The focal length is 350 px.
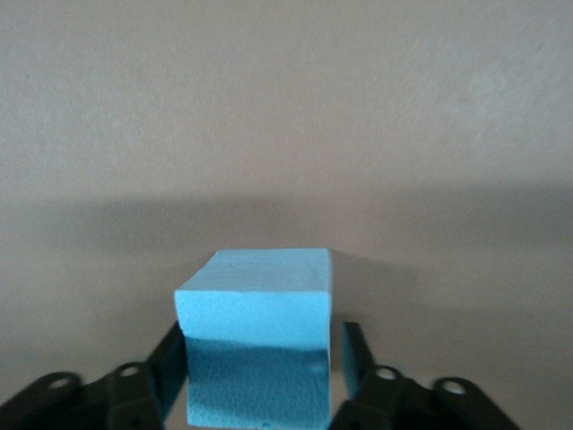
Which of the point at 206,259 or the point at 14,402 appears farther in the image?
the point at 206,259

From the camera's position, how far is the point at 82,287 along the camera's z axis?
0.631 ft

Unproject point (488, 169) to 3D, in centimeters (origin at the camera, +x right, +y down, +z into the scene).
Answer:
(9.7, -2.4, 16.8)

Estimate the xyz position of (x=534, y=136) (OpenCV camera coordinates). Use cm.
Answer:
(11.6, -3.9, 16.3)

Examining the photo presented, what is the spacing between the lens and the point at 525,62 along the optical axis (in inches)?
6.21

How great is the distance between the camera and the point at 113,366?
7.95 inches

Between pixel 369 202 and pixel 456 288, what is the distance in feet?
0.209

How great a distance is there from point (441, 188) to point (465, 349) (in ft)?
0.288

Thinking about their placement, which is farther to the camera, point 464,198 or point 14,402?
point 464,198

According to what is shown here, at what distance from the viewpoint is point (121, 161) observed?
0.178m

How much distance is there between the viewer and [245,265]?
0.535ft

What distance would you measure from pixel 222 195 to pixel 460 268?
5.05 inches

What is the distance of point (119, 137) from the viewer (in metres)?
0.176

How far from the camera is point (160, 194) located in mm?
179

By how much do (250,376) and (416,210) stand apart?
0.362ft

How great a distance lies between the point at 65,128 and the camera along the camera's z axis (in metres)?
0.178

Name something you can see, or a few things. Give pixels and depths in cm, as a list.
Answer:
- blue block (254, 309): 13.4 cm

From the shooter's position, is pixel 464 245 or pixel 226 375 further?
pixel 464 245
